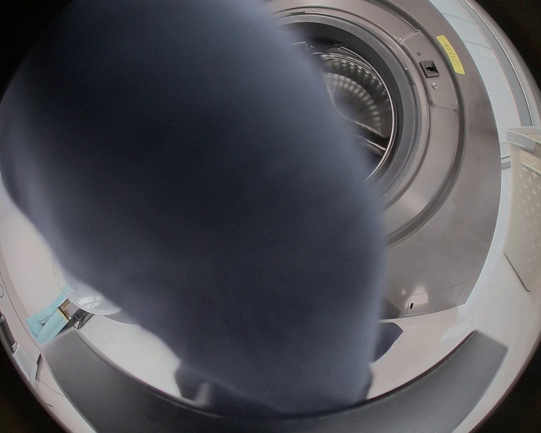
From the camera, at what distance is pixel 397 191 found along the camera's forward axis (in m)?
0.151

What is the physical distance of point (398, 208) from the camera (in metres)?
0.159

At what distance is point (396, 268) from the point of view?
189 mm

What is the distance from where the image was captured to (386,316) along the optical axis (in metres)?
0.243

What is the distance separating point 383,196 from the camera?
6.41 inches

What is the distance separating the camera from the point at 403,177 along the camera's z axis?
0.457 ft

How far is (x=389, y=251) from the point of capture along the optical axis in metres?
0.183
